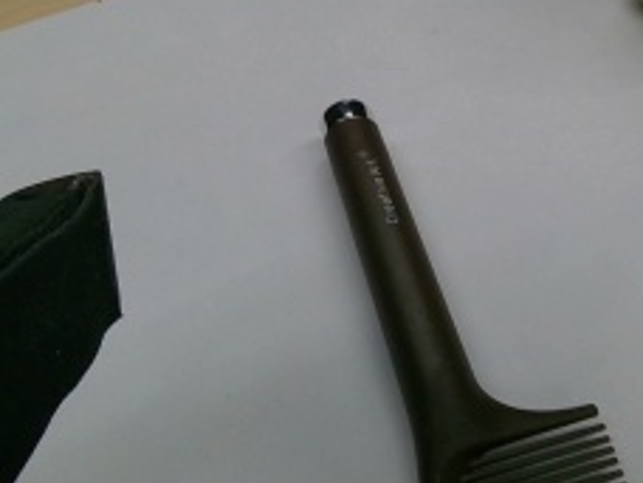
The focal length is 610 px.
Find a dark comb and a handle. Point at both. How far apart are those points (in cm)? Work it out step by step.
Dark comb: at (520, 467), depth ≈ 14.1 cm
Handle: at (432, 368), depth ≈ 15.1 cm
Gap in the image plane ≈ 2.8 cm
Depth gap = 15.1 - 14.1 = 1.0 cm
Total distance = √(gap in the image plane² + depth gap²) = √(2.8² + 1.0²) = 3.0 cm
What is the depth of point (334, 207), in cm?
20.1
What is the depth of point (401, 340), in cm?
15.7
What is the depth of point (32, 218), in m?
0.078
